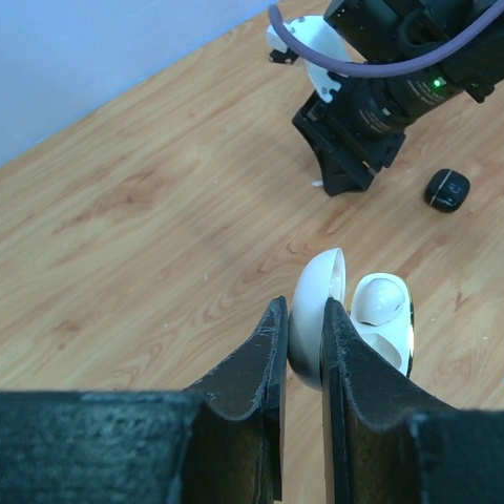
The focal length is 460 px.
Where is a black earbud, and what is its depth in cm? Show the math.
Location: (446, 189)
Edge pixels: (437, 209), (456, 173)
Apparent size = √((456 - 437)² + (209 - 173)²) = 41 px
True size ≈ 4.8 cm
Depth = focal length × true size / apparent size = 460 × 4.8 / 41 = 53.9 cm
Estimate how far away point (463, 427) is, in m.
0.033
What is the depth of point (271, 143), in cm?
56.9
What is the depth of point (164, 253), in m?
0.496
